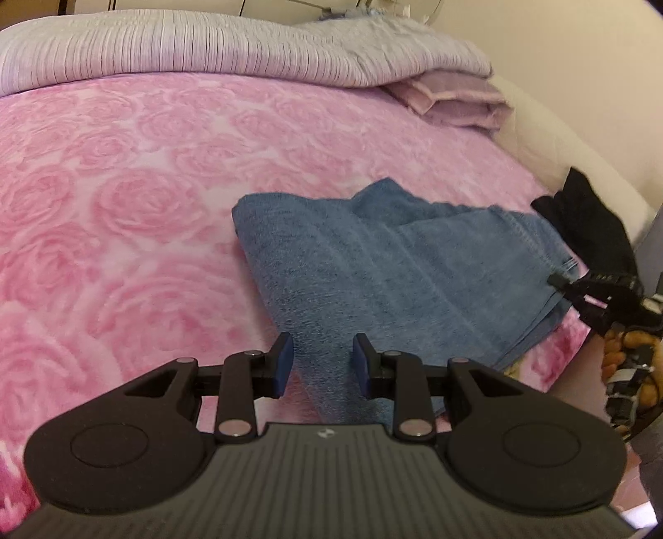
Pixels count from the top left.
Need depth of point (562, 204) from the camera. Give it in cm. 71.5 cm
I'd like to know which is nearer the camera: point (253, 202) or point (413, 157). point (253, 202)
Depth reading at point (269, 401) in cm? 17.6 cm
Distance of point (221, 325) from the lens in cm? 20.4 cm
